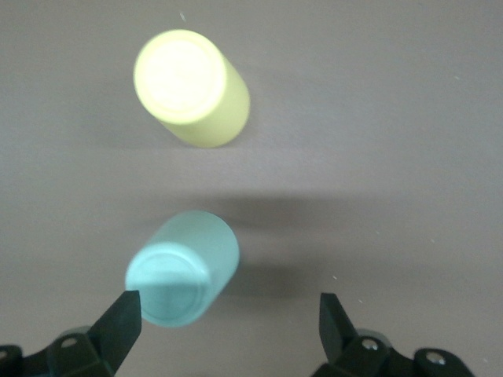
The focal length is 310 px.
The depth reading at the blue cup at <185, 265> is 19 cm.
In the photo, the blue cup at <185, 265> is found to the left of the gripper.
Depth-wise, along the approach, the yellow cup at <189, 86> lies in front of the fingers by 3 cm.
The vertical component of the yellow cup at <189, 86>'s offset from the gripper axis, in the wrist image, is 12 cm up.
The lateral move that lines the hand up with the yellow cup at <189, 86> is 3 cm left.
